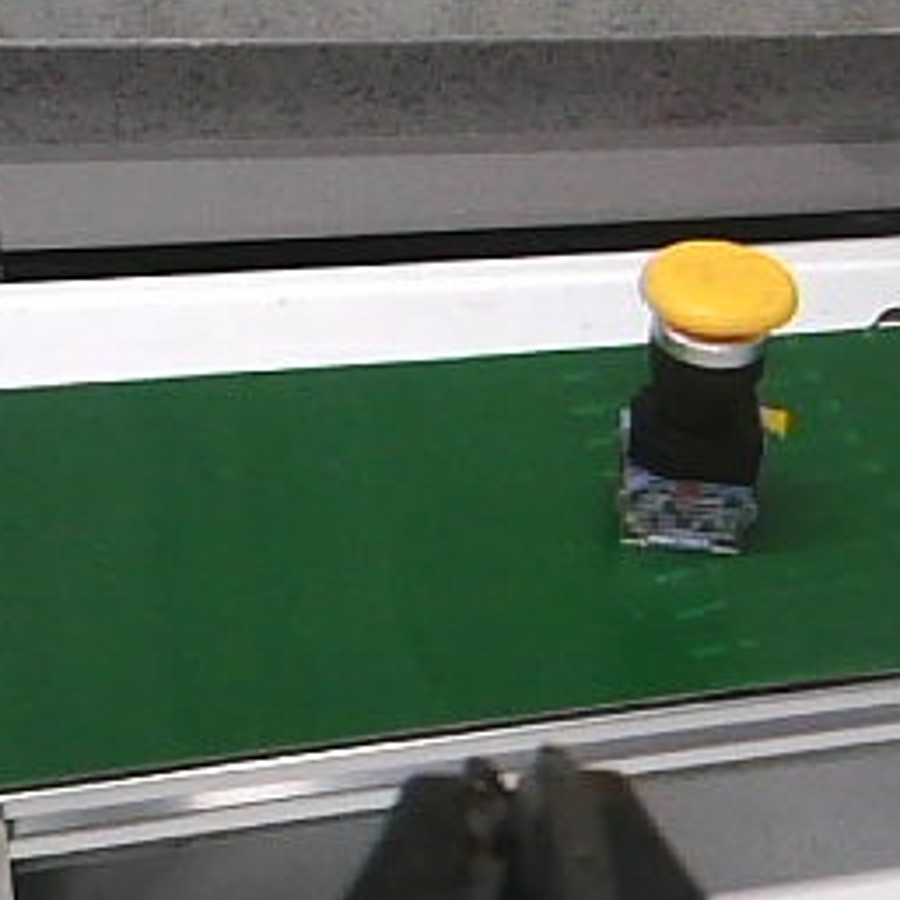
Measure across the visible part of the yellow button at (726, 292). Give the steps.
Actual span ≈ 3.8 cm
Edges: (641, 280), (797, 302)
Apparent span = √((797 − 641)² + (302 − 280)²) = 158 px
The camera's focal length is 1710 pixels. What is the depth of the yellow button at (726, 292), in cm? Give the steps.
Distance from the camera = focal length × actual span / apparent span = 1710 × 3.8 / 158 = 41.1 cm
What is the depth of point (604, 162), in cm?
69.0
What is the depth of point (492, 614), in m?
0.419
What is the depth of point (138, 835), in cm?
37.6
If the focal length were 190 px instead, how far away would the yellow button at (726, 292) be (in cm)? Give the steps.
Distance from the camera = focal length × actual span / apparent span = 190 × 3.8 / 158 = 4.6 cm
